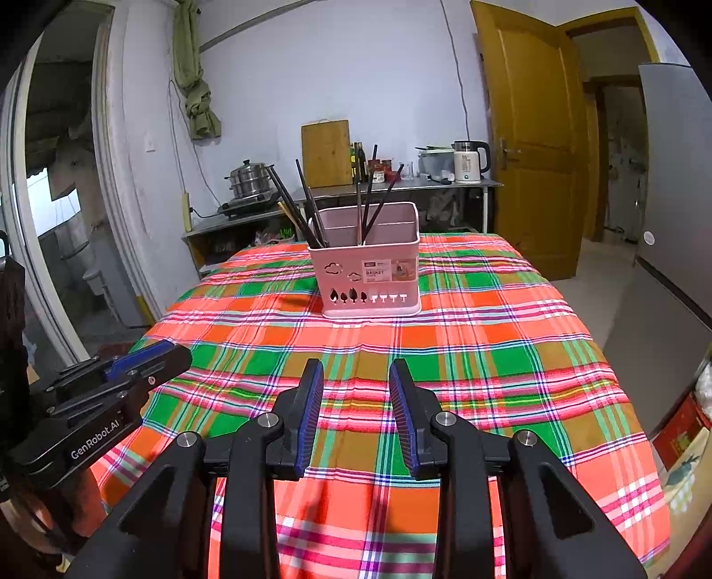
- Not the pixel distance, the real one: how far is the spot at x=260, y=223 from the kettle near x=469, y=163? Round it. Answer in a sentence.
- Measured point to point, the spot at x=260, y=223 and the kettle near x=469, y=163 are 123 cm apart.
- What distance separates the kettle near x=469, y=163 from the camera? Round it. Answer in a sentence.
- The camera is separated from the kettle near x=469, y=163 by 123 cm.
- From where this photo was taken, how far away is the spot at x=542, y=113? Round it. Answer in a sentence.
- In this image, the depth of the spot at x=542, y=113 is roughly 109 cm.
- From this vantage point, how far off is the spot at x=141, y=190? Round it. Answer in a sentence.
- Along the camera's viewing axis, the spot at x=141, y=190 is 101 cm out.
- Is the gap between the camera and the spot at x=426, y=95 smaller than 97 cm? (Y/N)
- N
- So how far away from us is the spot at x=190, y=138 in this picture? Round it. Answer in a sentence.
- The spot at x=190, y=138 has a depth from the camera of 136 cm.
